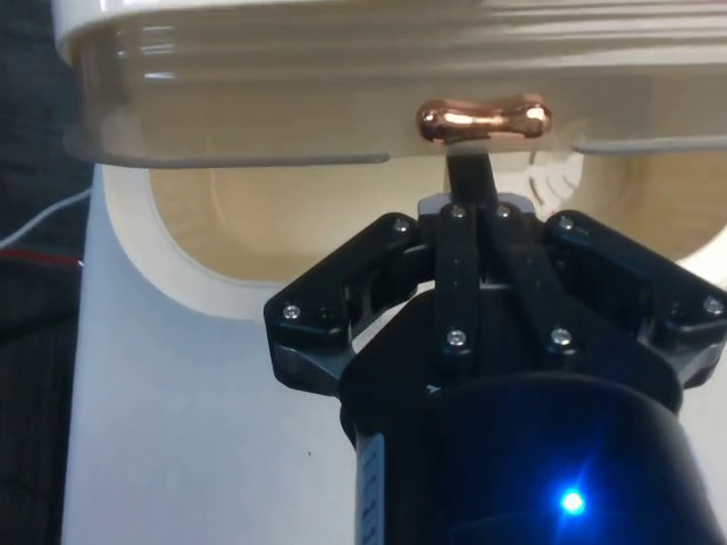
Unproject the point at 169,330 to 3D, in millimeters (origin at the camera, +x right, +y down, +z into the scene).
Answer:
(-143, 34, 508)

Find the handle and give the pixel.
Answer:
(483,119)

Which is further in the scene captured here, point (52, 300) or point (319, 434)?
point (52, 300)

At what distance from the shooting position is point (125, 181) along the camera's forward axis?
0.35 meters

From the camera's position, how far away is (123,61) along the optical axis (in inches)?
8.70

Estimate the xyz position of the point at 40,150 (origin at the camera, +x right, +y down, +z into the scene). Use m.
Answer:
(-0.613, -0.253, 1.313)

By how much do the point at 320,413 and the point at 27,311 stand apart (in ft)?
3.39

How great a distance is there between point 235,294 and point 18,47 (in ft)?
3.89

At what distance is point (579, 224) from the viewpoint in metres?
0.18

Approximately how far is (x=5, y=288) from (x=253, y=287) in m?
1.17

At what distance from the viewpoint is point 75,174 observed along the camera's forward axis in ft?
4.32

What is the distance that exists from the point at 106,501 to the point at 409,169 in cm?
33.5

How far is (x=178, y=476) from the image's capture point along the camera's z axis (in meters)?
0.52

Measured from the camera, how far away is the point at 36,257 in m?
1.33

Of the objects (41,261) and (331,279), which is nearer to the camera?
(331,279)

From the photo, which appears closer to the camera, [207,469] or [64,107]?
[207,469]

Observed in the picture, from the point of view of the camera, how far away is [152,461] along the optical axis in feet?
1.70

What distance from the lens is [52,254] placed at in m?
1.33
